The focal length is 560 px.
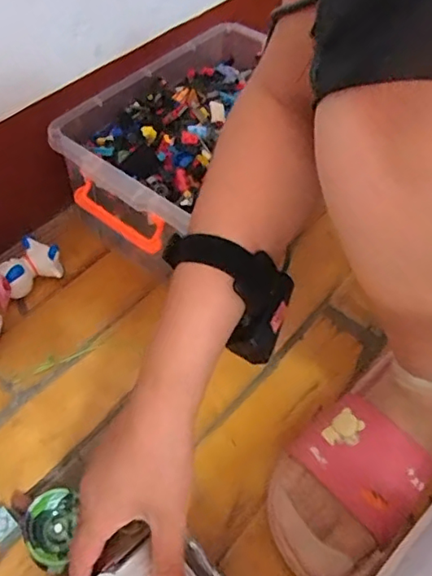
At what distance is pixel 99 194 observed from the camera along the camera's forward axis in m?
0.575

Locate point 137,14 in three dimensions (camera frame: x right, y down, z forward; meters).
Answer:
(-0.086, -0.302, 0.590)

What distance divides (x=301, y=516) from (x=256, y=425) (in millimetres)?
96

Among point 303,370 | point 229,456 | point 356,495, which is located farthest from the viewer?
point 303,370

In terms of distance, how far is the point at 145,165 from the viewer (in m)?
0.574

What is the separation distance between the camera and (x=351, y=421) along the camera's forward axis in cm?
48.5

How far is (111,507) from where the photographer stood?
0.360m

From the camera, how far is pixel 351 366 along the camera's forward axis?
596 mm

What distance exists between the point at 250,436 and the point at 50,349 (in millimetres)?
220

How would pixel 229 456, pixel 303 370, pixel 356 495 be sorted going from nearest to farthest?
pixel 356 495 < pixel 229 456 < pixel 303 370

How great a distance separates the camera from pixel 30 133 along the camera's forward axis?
56.9 cm

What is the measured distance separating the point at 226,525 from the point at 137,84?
1.528ft

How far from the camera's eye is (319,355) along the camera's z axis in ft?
1.943

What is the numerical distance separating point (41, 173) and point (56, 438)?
0.981 feet

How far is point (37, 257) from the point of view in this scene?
1.973 feet

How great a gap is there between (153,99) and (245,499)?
17.05 inches

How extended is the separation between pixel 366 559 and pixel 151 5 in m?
0.570

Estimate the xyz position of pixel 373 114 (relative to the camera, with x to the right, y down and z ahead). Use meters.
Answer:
(0.046, -0.052, 0.170)

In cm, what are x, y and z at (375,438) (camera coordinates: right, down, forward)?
(12.5, 11.9, 47.7)

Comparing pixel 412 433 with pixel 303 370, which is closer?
pixel 412 433

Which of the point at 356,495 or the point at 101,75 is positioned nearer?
the point at 356,495

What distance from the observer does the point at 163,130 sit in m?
0.610
